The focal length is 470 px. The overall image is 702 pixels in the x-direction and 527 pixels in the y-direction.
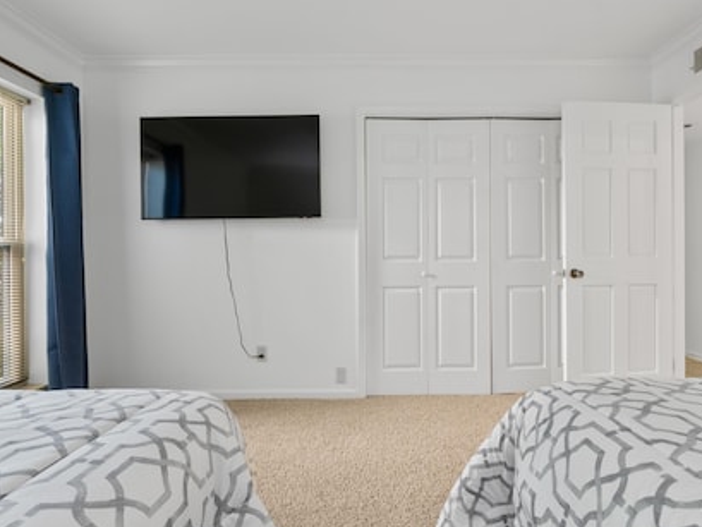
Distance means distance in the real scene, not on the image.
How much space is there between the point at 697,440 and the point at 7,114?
12.0 feet

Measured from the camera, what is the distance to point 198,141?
328 cm

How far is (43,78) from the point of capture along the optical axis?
120 inches

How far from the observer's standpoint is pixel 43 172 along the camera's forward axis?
3.08m

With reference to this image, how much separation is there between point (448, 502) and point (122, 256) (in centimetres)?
290

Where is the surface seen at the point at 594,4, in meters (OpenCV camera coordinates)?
(1.36, -1.44, 2.48)

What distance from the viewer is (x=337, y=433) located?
8.81 feet

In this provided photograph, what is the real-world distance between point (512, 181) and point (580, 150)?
1.64 ft

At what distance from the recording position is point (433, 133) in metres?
3.31

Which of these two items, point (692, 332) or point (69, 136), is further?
point (692, 332)

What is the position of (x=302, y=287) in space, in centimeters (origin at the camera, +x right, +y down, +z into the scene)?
(-33, 17, 337)

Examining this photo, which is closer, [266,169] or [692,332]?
[266,169]

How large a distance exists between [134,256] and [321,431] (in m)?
1.84

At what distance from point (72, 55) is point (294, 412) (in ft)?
9.21

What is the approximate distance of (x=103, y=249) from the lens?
136 inches

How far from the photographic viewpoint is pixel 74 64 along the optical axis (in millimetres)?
3306

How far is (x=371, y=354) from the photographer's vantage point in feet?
11.1

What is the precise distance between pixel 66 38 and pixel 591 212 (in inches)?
141

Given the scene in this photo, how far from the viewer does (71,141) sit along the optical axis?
10.1ft

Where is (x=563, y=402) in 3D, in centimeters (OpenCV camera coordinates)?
(52, 34, 112)
